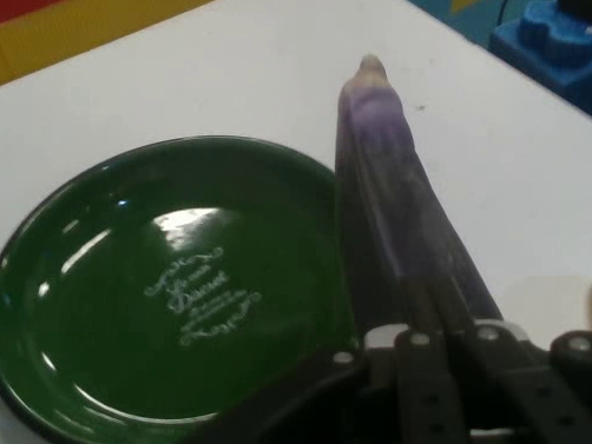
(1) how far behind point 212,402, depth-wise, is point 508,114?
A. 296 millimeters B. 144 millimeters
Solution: B
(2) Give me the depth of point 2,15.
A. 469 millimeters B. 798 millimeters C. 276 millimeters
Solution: B
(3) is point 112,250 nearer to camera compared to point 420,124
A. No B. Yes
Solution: B
